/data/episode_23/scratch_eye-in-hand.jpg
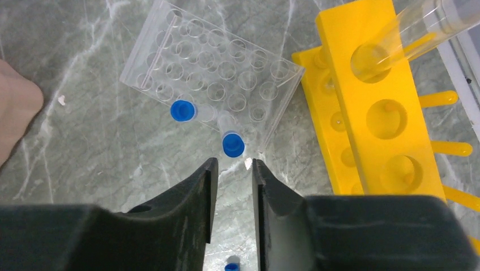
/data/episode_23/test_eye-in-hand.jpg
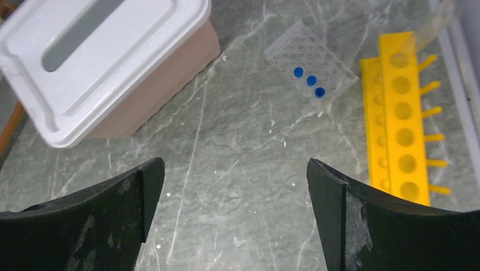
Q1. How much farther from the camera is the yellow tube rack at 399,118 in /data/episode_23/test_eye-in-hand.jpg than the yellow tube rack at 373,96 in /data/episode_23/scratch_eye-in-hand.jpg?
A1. 16.1 centimetres

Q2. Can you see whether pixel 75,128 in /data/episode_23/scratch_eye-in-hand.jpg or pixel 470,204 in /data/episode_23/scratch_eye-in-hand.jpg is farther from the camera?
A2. Pixel 75,128 in /data/episode_23/scratch_eye-in-hand.jpg

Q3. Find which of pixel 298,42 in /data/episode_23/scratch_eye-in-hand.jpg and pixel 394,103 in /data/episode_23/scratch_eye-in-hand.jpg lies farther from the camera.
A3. Pixel 298,42 in /data/episode_23/scratch_eye-in-hand.jpg

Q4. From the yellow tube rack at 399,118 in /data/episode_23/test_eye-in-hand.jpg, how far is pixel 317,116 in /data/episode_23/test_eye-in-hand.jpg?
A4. 12.8 centimetres

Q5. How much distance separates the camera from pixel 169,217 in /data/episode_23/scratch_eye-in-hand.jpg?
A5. 6.0 centimetres

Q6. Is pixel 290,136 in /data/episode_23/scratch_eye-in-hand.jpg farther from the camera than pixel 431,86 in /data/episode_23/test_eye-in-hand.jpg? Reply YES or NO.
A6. NO

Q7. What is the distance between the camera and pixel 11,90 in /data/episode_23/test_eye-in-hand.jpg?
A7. 53.8 centimetres

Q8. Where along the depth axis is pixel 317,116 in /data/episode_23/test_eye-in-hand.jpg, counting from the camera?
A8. 40.1 centimetres

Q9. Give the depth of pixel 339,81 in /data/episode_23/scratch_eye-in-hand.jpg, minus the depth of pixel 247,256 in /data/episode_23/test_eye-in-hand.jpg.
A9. -27.1 centimetres

